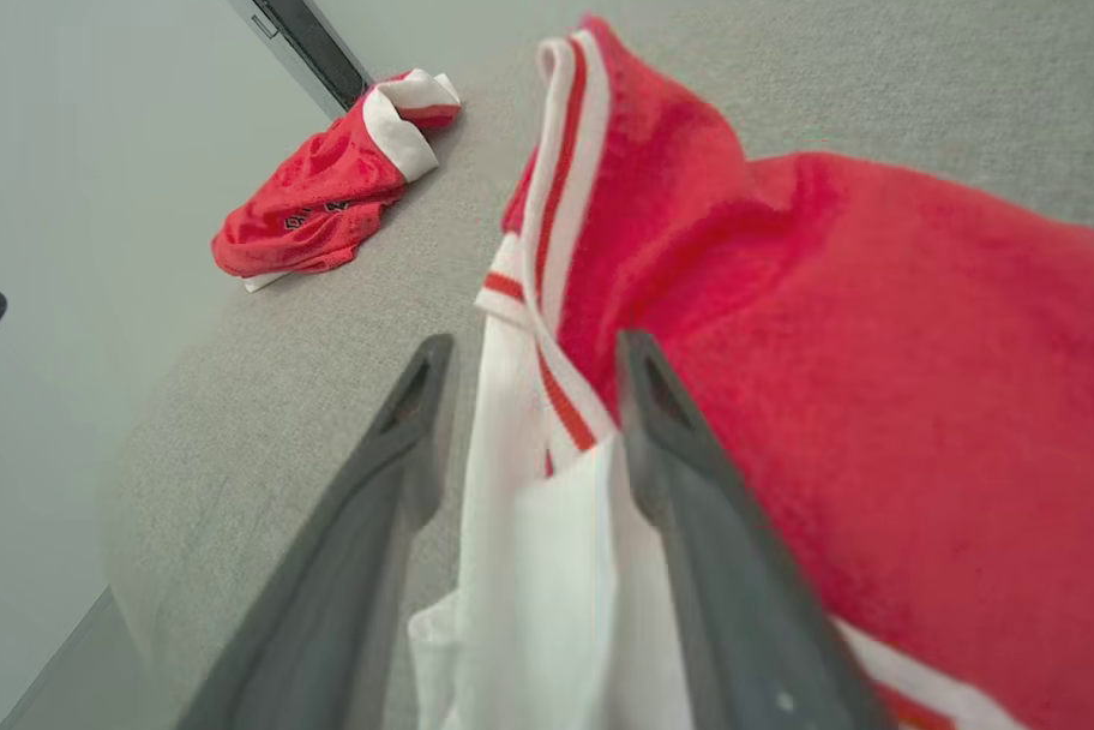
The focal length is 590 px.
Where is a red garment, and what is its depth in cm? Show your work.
Position in the image: (304, 222)
Edges: (249, 277), (449, 82)
Size in pixels = √((449 − 249)² + (277 − 82)²) = 279 px
Real size ≈ 19.0 cm
Depth = focal length × real size ÷ size in pixels = 590 × 19.0 ÷ 279 = 40.2 cm
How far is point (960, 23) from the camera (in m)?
0.223
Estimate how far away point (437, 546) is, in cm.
19.2
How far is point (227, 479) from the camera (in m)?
0.306
